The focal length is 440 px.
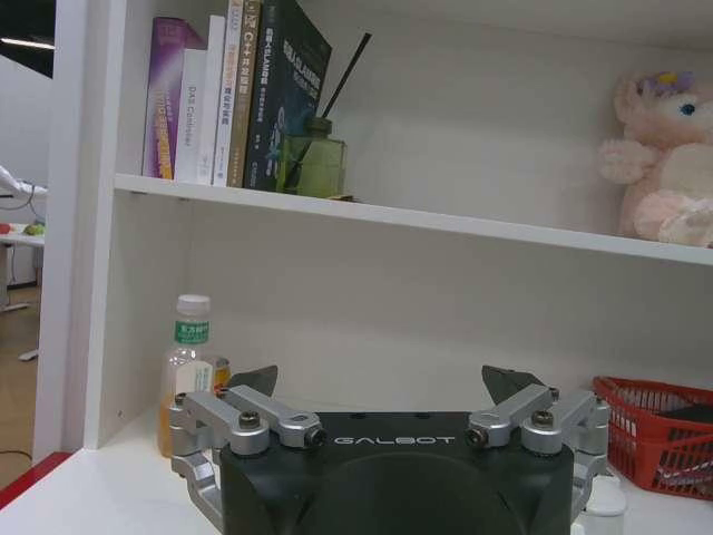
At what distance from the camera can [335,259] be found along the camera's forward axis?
0.761m

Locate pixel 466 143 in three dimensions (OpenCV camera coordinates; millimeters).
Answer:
(180, -218, 734)

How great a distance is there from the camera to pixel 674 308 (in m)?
0.755

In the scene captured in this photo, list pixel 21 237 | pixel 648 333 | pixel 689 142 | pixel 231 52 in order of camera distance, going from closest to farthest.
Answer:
pixel 231 52 < pixel 689 142 < pixel 648 333 < pixel 21 237

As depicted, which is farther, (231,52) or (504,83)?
(504,83)

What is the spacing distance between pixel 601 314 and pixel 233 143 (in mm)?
659

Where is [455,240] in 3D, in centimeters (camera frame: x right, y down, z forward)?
(16.4, -5.7, 74.8)

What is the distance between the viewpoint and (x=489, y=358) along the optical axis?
0.770 metres

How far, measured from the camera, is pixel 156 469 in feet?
1.724

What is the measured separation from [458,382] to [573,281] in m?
0.265

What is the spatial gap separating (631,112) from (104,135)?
736mm

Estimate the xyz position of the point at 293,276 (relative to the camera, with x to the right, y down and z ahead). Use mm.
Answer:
(-113, 6, 766)

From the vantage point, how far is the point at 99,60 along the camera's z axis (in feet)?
2.424

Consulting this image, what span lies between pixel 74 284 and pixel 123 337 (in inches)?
11.33

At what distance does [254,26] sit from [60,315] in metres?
0.608

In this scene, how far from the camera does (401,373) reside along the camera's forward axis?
77.8 centimetres

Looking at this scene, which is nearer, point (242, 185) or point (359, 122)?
point (242, 185)

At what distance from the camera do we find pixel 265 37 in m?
0.543

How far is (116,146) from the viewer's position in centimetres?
51.0

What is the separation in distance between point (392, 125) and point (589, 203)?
0.359 meters

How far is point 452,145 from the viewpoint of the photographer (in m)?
0.735

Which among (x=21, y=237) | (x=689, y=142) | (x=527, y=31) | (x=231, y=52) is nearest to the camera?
(x=231, y=52)

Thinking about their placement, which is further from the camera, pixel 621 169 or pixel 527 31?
pixel 527 31
